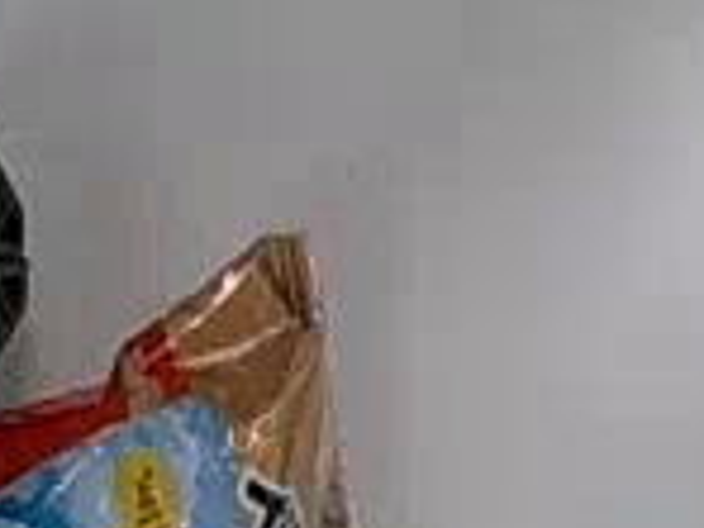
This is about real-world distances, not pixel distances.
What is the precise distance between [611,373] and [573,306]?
2.0 centimetres

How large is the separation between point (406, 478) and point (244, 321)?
60 mm

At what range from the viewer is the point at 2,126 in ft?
0.698

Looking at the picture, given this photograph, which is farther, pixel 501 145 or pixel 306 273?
pixel 501 145

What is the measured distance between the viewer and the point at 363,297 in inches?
9.53

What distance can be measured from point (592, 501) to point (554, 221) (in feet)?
0.235

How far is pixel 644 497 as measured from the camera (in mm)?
268

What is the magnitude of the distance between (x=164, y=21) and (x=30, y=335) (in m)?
0.074

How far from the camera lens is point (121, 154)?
0.222 m

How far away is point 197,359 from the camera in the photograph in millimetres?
207

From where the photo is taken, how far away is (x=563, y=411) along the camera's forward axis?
0.856 feet

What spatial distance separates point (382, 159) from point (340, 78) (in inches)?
0.85

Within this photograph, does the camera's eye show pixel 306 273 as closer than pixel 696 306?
Yes

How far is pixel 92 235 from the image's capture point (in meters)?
0.219

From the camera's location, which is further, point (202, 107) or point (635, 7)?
point (635, 7)

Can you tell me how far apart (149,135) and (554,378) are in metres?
0.116

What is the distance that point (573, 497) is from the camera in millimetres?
260

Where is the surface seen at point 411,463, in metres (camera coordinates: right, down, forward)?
(0.014, 0.047, 0.244)

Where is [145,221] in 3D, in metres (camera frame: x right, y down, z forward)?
(-0.045, -0.009, 0.223)

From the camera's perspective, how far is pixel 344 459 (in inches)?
9.35

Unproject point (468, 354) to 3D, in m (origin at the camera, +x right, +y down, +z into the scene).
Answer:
(0.028, 0.022, 0.252)
